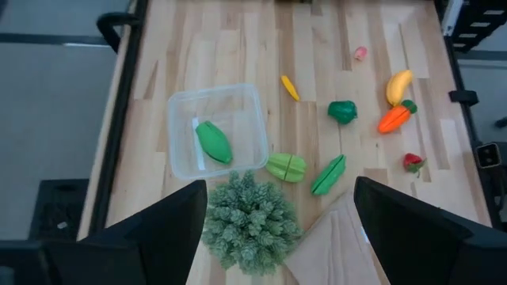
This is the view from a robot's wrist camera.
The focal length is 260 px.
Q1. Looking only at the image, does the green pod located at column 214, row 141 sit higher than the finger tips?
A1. yes

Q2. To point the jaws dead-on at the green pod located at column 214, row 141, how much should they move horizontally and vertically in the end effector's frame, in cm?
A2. 8.9 left and 10.0 down

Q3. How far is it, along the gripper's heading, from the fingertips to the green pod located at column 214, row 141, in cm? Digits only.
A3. 35.1

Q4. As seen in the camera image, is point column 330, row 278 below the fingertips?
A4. yes

